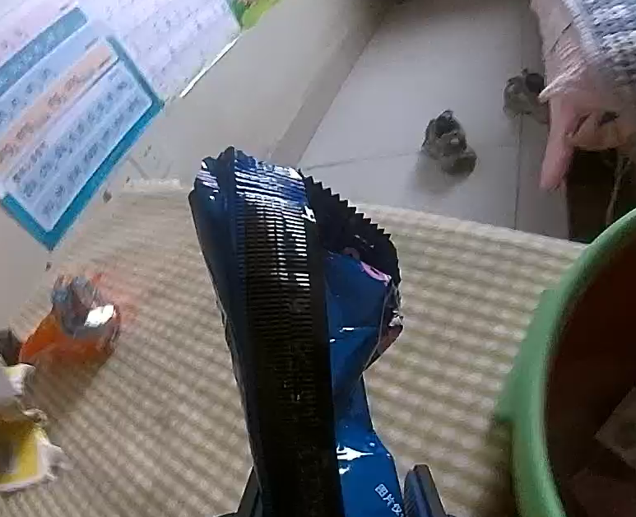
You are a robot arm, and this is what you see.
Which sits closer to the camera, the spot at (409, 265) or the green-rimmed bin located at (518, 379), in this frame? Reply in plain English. The green-rimmed bin located at (518, 379) is nearer.
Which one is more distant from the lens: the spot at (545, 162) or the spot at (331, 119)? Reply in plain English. The spot at (331, 119) is further.
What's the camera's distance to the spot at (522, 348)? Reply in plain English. That's 8.9 inches.
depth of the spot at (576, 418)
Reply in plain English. The spot at (576, 418) sits about 10.8 inches away.
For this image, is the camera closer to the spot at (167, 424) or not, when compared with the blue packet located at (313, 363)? No.
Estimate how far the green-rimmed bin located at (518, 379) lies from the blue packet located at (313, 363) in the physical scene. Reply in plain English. They're about 5.8 inches apart.
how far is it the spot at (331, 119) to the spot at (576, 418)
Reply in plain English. About 52.1 inches apart.
